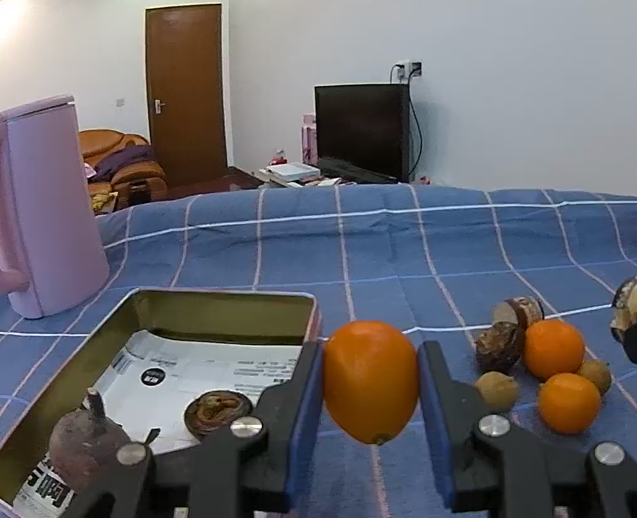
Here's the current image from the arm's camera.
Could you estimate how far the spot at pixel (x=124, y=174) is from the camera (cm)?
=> About 290.2cm.
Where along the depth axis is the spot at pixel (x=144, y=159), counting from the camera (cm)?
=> Roughly 318.4cm from the viewpoint.
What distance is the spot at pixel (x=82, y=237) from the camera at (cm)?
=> 36.5cm, roughly.
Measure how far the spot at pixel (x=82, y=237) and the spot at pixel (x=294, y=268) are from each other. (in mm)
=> Roughly 238mm.
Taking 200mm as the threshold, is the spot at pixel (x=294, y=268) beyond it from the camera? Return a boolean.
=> True
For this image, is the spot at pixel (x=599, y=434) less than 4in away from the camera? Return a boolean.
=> False
